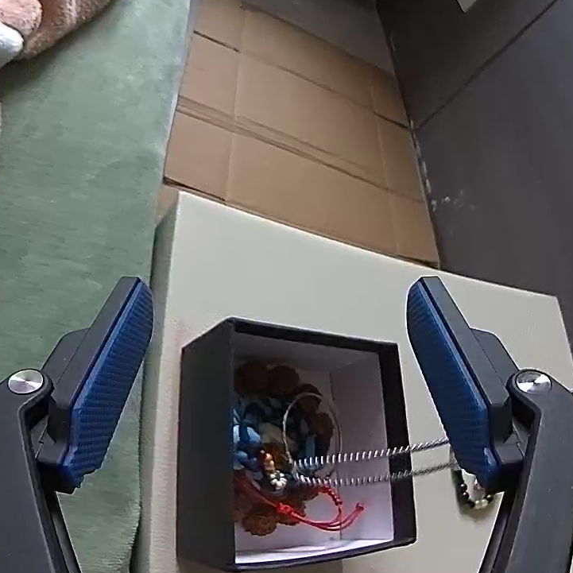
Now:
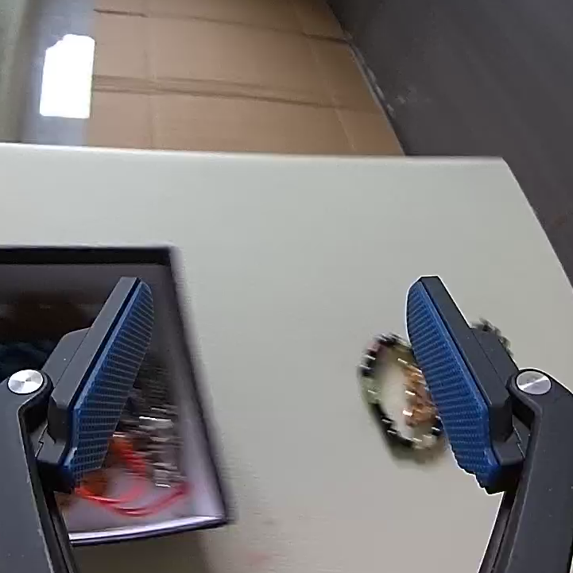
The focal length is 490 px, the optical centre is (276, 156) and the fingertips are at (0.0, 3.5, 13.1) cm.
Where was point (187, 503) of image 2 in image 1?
[358, 524]
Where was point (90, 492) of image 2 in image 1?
[293, 511]
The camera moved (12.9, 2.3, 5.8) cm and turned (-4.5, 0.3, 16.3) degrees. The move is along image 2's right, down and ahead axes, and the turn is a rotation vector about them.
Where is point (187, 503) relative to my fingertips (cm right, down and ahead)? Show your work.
Same point in image 1: (358, 524)
Lens distortion: too large to triangulate
Estimated depth ≈ 17.0 cm
Right of the camera ≈ -3.8 cm
Down from the camera ≈ 14.9 cm
Offset = (right, down, depth) - fingertips = (-3.8, 14.9, 17.0) - (0.0, 3.5, 13.1) = (-3.8, 11.4, 3.9) cm
Between the fingers? no
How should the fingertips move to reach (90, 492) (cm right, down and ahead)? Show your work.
Same point in image 1: (293, 511)
Lens distortion: too large to triangulate
Estimated depth ≈ 15.3 cm
Right of the camera ≈ -7.5 cm
Down from the camera ≈ 13.5 cm
Offset = (right, down, depth) - fingertips = (-7.5, 13.5, 15.3) - (0.0, 3.5, 13.1) = (-7.5, 10.0, 2.2) cm
Between the fingers? no
